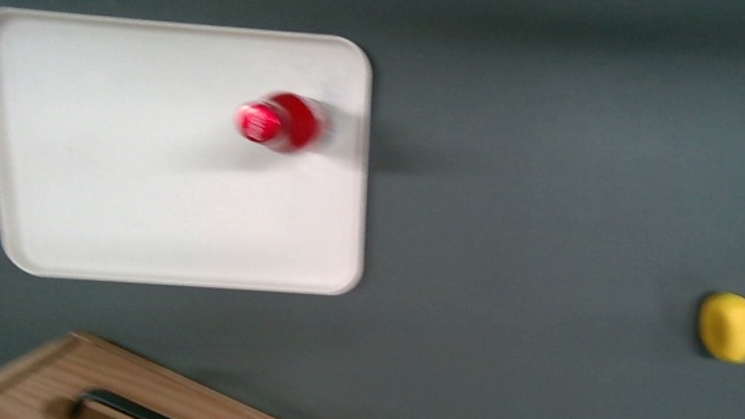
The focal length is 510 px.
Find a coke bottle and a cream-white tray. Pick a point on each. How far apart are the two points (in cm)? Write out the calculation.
Coke bottle: at (279, 123), depth ≈ 38.5 cm
Cream-white tray: at (145, 194), depth ≈ 53.7 cm
Offset in the image plane ≈ 19.1 cm
Depth offset = 53.7 − 38.5 = 15.2 cm
Straight-line distance = √(offset in the image plane² + depth offset²) = √(19.1² + 15.2²) = 24.4 cm
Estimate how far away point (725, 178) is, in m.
0.559
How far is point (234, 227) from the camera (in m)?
0.549
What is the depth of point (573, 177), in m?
0.552
